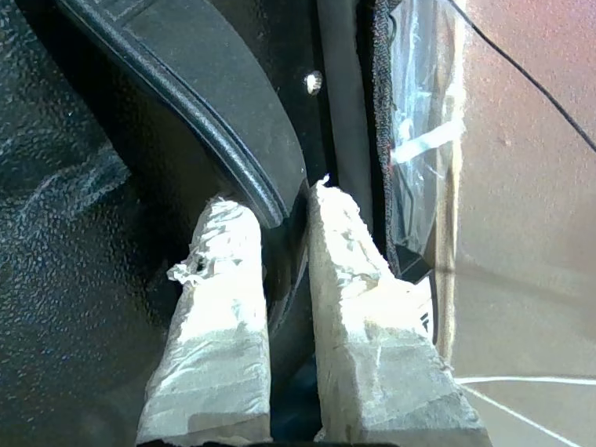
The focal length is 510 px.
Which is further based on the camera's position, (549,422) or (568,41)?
(549,422)

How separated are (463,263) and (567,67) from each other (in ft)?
0.806

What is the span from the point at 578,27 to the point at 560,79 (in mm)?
40

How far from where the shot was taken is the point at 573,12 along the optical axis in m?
0.367

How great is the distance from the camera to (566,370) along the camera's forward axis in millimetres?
573

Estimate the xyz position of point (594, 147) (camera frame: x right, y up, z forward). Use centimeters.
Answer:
(22.4, 5.8, 41.3)

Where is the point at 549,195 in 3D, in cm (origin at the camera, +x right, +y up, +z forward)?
(21.5, 2.4, 46.2)

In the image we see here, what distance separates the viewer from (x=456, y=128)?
483 mm

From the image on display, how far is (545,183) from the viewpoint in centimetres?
45.7

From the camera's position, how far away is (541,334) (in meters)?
0.564

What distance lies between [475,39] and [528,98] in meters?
0.062

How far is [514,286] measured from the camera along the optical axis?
550mm

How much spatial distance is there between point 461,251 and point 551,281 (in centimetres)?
9.0

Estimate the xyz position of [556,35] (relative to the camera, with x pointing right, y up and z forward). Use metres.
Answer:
(0.182, 0.134, 0.382)

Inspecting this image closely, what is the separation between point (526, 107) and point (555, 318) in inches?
9.20

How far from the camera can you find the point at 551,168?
17.51 inches

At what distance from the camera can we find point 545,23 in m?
0.382

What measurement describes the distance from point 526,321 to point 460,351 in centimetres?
12.9

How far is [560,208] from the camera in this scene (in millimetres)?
462
